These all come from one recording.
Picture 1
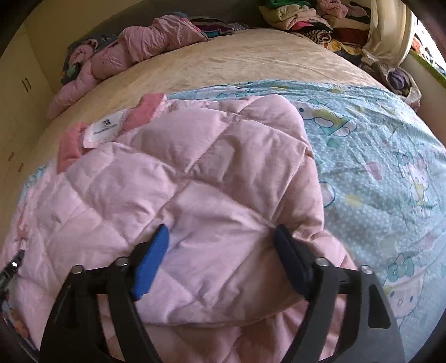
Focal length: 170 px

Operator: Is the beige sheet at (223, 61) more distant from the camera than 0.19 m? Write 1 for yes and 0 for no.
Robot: 1
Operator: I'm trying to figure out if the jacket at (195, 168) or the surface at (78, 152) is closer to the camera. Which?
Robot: jacket at (195, 168)
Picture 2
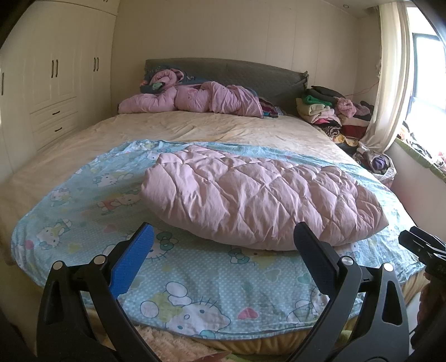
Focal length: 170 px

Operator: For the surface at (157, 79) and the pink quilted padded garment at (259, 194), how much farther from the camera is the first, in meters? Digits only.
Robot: 1.163
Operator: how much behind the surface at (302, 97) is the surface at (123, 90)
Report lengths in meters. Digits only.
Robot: 0.281
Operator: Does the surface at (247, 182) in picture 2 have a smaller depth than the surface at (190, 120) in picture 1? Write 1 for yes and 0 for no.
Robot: 0
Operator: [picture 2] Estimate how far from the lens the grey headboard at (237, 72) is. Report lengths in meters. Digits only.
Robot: 1.848
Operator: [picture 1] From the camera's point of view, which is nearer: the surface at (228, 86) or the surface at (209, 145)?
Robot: surface at (209, 145)
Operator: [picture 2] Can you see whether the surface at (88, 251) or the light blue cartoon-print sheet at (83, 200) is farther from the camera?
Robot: light blue cartoon-print sheet at (83, 200)
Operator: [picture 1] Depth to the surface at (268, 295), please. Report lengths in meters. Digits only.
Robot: 0.079
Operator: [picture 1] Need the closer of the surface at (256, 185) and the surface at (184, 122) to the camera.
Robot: surface at (256, 185)
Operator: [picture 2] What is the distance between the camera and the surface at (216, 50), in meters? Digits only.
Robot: 1.851
